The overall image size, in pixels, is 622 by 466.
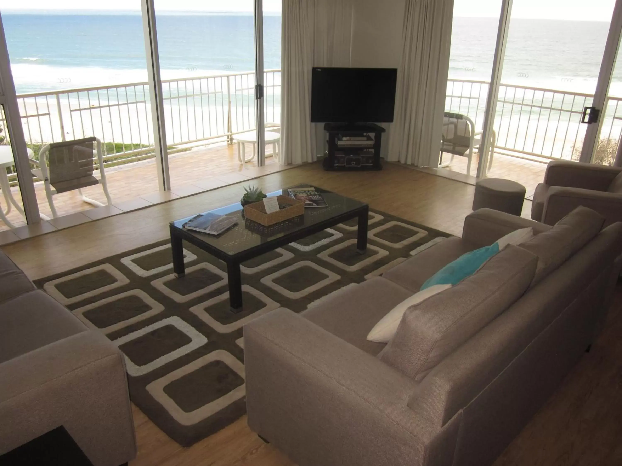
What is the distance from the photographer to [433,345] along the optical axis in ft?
5.22

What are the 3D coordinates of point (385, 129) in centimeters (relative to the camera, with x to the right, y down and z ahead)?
(97, -134, 633)

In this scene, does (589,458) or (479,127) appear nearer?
(589,458)

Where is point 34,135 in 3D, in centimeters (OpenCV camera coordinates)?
(-292, -103, 514)

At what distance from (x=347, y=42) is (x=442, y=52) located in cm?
133

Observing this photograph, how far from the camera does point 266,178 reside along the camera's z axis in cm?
573

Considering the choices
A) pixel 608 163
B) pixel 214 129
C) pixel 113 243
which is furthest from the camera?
pixel 214 129

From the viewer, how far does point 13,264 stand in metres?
2.71

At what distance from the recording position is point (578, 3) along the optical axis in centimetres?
475

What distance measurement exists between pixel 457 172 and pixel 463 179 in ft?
0.93

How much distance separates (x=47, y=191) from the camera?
14.6 ft

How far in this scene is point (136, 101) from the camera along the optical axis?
603 centimetres

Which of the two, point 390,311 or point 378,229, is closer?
point 390,311

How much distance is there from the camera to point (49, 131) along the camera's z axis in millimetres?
5207

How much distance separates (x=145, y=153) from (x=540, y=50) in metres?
4.88

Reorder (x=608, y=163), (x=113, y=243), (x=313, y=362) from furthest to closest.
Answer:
(x=608, y=163), (x=113, y=243), (x=313, y=362)

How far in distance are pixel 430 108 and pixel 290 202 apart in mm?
3043

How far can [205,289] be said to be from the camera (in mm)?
3367

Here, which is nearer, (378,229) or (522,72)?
(378,229)

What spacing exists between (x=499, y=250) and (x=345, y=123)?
13.9 feet

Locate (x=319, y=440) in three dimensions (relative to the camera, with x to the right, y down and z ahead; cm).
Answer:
(3, 76, 178)

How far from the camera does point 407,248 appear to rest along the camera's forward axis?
158 inches

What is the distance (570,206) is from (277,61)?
4.02 m
